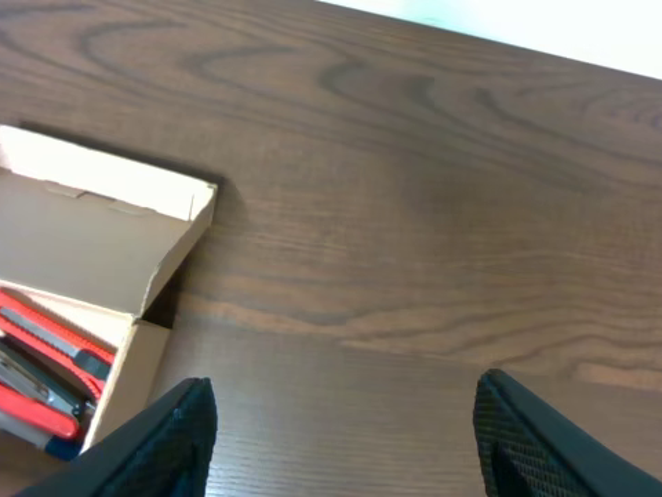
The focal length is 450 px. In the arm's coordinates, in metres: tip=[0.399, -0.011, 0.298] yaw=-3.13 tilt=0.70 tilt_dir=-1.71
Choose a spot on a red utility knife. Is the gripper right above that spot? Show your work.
Red utility knife: pixel (22, 407)
Spot straight below the gripper: (296, 378)
Offset right in the picture ≈ -0.209 m
Offset up in the picture ≈ -0.023 m
Picture right, in the arm's axes = (cos(yaw), sin(yaw)) = (cos(-3.13), sin(-3.13)) = (-1.000, -0.012)
Picture up, in the arm's axes = (-sin(yaw), cos(yaw)) = (0.012, -1.000)
Move = offset right × picture right + offset up × picture up = -0.209 × (-1.000, -0.012) + (-0.023) × (0.012, -1.000) = (0.209, 0.026) m
Goal = tip + move = (0.399, -0.011) + (0.209, 0.026) = (0.608, 0.015) m
Length of the move = √(0.209² + 0.026²) = 0.211 m
Lined up (within 0.02 m)? 0.211 ≥ 0.02, so no
